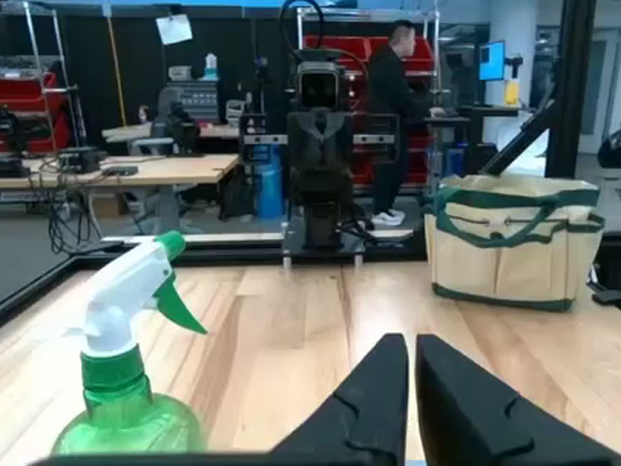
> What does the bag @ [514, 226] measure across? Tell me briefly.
Close to 7.8 inches.
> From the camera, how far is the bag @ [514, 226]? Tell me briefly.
I'd estimate 21.7 inches.
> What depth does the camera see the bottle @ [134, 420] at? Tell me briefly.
Roughly 10.3 inches from the viewpoint.
